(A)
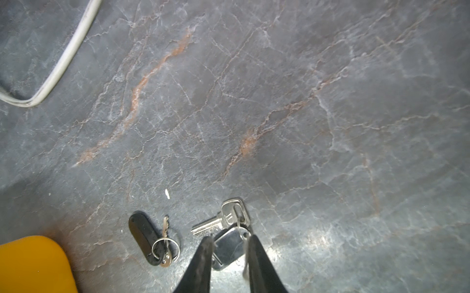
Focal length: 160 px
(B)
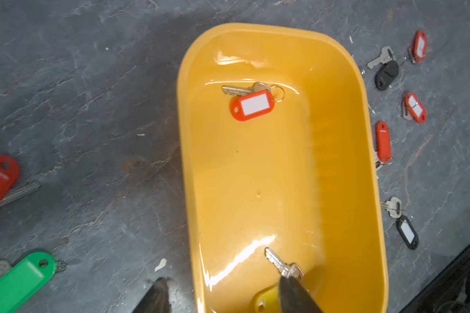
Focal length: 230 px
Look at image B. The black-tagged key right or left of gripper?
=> right
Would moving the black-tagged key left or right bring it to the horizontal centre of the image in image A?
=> right
